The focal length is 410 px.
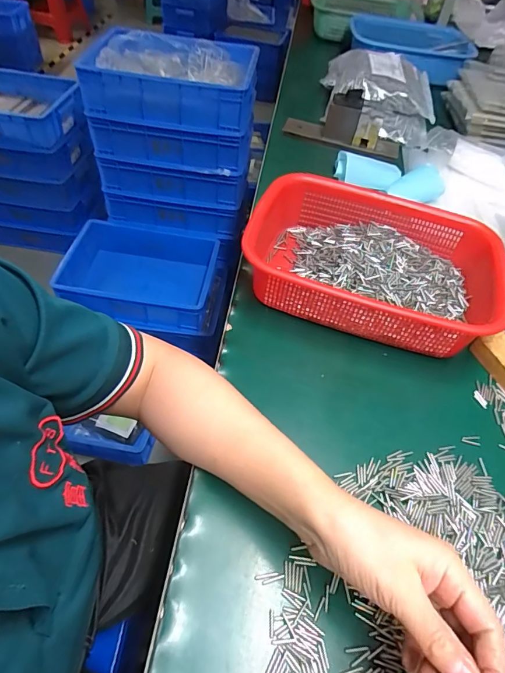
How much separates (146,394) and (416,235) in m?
0.408

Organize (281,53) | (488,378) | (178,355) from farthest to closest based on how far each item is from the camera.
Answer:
(281,53) → (488,378) → (178,355)

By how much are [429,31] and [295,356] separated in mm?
1044

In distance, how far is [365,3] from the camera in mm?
1177

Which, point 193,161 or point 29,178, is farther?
point 29,178

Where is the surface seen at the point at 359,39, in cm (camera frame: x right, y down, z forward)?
(24.1, -66.7, 95.4)

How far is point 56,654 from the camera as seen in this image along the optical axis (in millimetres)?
230

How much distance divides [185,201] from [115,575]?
0.978 m

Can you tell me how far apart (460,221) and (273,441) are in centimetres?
40.1

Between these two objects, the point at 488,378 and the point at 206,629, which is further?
the point at 488,378

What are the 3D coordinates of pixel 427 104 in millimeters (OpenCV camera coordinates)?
(331, -440, 799)

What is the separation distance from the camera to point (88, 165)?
1468 mm

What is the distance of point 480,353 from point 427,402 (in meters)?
0.098

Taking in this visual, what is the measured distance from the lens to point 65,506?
26.0 centimetres

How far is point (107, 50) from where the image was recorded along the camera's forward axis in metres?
1.049

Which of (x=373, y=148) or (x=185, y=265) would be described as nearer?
(x=373, y=148)

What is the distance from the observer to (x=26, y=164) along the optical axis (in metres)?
1.316

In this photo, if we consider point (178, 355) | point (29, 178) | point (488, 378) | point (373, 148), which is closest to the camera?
point (178, 355)

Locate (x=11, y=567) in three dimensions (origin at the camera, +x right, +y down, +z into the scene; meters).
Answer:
(-0.130, 0.125, 0.216)

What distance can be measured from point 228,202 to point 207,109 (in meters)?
0.240

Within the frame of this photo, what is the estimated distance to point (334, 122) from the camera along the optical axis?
75.8 cm

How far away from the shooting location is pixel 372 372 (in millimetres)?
439

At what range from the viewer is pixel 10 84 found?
1.388m
